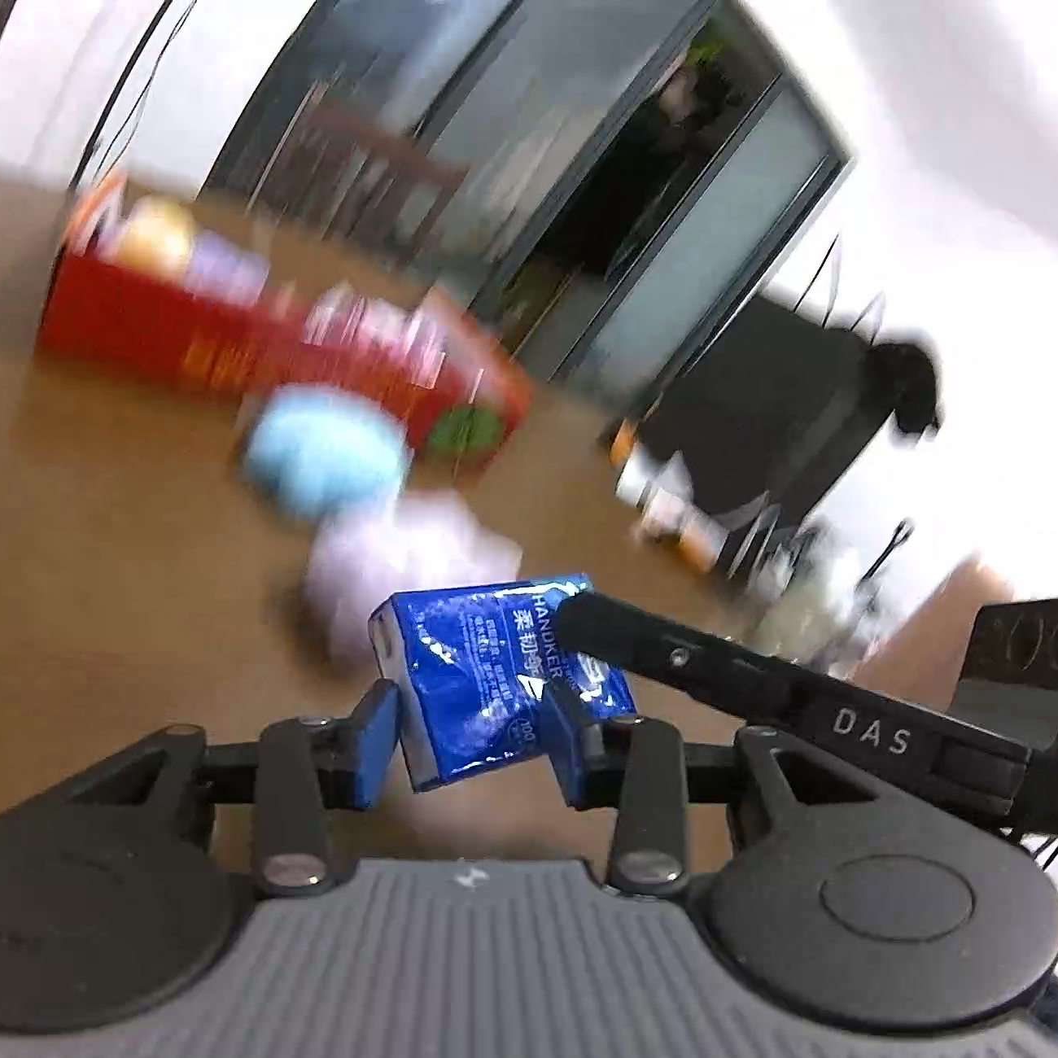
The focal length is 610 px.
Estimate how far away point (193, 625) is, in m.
0.210
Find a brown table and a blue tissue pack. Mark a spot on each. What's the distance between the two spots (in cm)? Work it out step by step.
Brown table: pixel (30, 570), depth: about 17.8 cm
Blue tissue pack: pixel (484, 685), depth: about 17.5 cm
Gap in the image plane: about 16.7 cm
Depth gap = 17.8 - 17.5 = 0.3 cm
Straight-line distance = sqrt(gap in the image plane^2 + depth gap^2) = sqrt(16.7^2 + 0.3^2) = 16.7 cm
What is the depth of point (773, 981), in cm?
3.9
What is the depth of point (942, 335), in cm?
211.8
